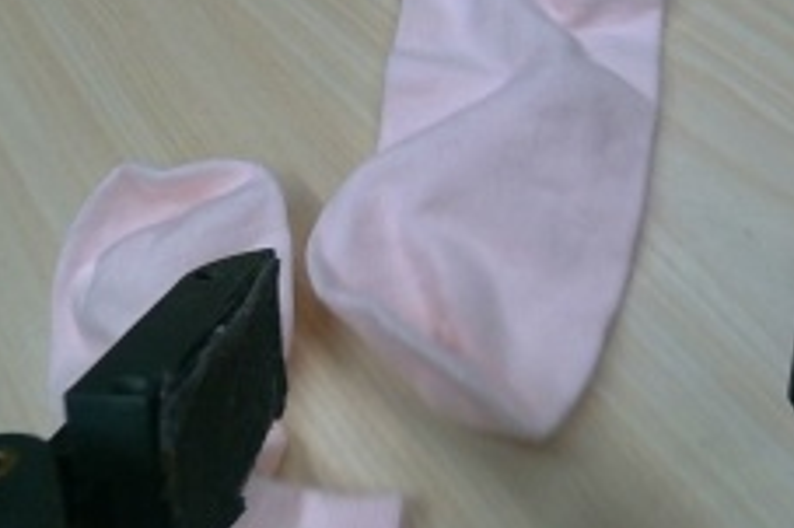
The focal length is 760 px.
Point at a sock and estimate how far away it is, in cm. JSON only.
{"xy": [473, 236], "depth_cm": 17.9}
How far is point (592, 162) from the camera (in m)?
0.188
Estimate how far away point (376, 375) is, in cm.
17.9
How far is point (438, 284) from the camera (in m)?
0.175
